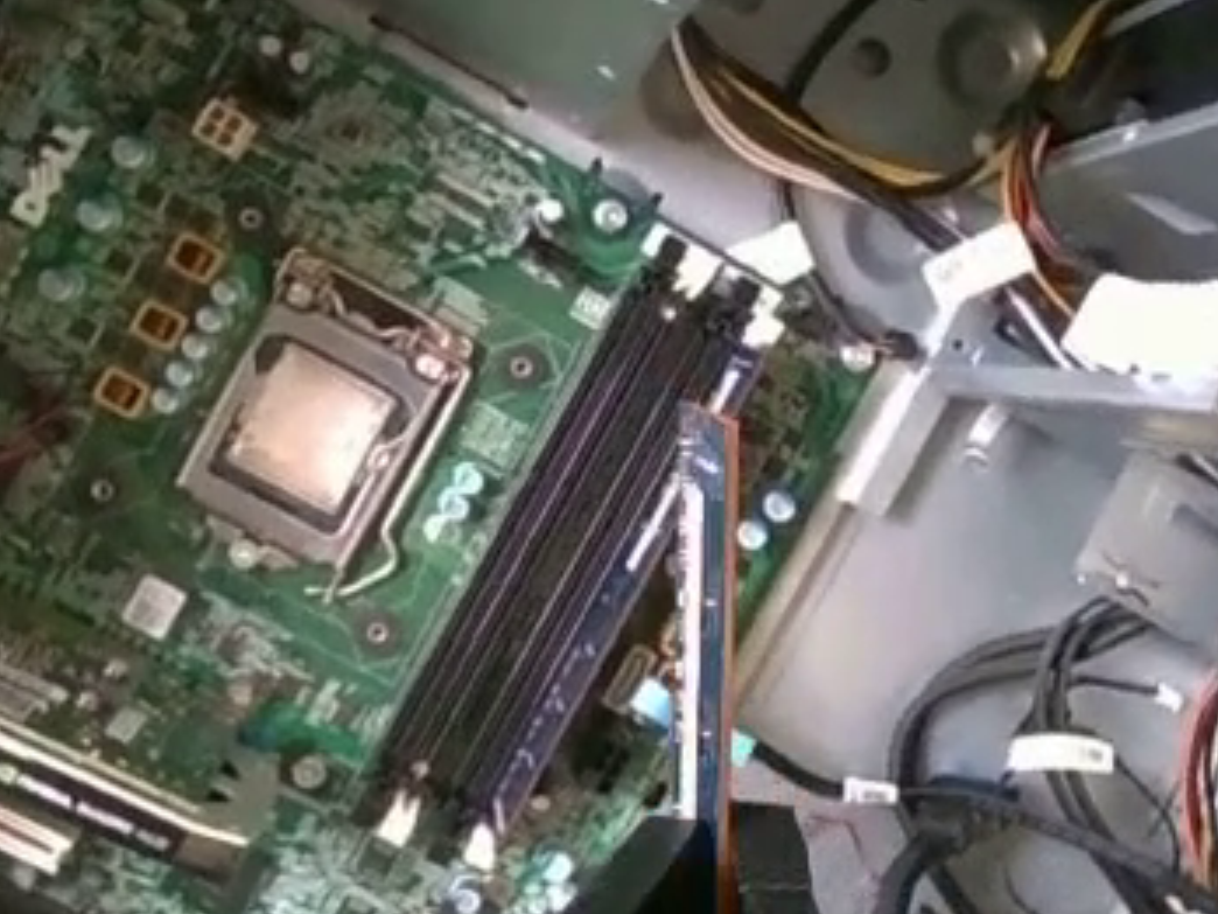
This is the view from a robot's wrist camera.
Operator: Assuming x increases rightward, does the processor socket have a smaller x-coordinate than the image's centre pixel? Return JSON.
Robot: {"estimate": "yes"}
Operator: To push the processor socket off the farther of the photo's left and right edges, which side of it do I poke, left or right? Return JSON.
Robot: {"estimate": "left"}
